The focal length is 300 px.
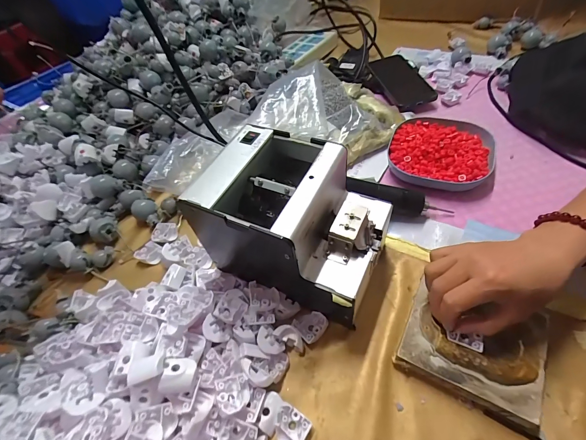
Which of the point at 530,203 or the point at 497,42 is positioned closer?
the point at 530,203

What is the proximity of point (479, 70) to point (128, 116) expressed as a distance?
72.2 centimetres

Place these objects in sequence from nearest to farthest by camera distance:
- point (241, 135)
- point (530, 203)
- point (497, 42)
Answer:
point (241, 135)
point (530, 203)
point (497, 42)

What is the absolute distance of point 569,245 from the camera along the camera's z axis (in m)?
0.263

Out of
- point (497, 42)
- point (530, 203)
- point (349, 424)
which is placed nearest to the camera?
point (349, 424)

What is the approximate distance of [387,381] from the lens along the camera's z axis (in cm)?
29.5

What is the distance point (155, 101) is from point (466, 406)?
658 millimetres

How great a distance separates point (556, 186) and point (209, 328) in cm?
50.7

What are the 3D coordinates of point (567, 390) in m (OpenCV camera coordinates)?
(0.254, 0.158, 0.279)

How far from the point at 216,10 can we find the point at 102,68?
0.329 m

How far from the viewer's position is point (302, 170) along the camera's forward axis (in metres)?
0.347

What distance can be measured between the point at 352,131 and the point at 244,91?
0.285 m

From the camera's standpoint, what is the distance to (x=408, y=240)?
15.45 inches

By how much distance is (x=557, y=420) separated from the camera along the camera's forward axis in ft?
0.873

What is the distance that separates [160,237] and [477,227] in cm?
44.1

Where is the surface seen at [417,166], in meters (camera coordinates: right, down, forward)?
(0.181, -0.078, 0.441)

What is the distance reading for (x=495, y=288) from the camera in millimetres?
246

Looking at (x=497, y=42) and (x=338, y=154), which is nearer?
(x=338, y=154)

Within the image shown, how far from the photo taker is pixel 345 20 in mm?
809

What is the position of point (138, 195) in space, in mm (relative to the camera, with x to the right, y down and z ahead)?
(-252, -41, 494)

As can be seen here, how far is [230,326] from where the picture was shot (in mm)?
325

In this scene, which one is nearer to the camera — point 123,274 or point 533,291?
point 533,291

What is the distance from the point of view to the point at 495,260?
0.259 meters
